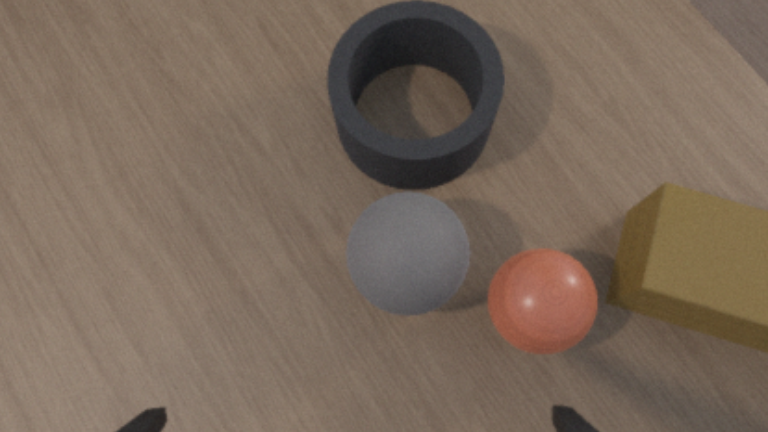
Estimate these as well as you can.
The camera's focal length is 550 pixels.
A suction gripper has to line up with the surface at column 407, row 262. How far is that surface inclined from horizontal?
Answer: 21°
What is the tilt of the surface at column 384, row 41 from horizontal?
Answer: 90°
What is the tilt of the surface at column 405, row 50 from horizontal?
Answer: 90°
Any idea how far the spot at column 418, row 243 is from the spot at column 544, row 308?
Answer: 0.069 m
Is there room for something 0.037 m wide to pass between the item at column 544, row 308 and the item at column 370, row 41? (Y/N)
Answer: Y
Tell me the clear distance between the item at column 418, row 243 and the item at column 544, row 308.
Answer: 0.015 m
